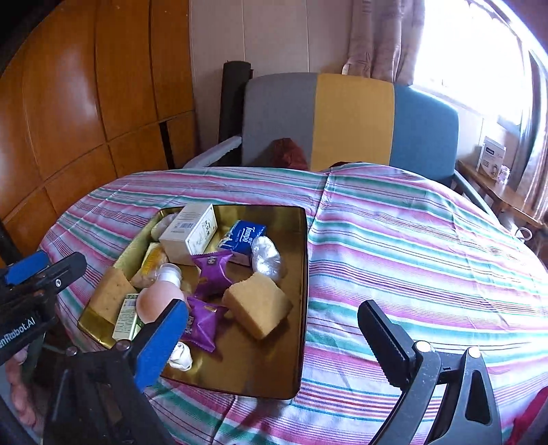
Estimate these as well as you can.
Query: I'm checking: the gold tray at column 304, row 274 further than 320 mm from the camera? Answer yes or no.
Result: no
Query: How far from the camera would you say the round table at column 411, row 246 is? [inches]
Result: about 13 in
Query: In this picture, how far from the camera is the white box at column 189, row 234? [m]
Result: about 0.28 m
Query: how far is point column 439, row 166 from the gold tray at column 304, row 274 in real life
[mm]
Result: about 999 mm
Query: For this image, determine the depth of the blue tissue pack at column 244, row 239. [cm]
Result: about 31 cm
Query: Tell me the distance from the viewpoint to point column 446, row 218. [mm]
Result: about 386 mm
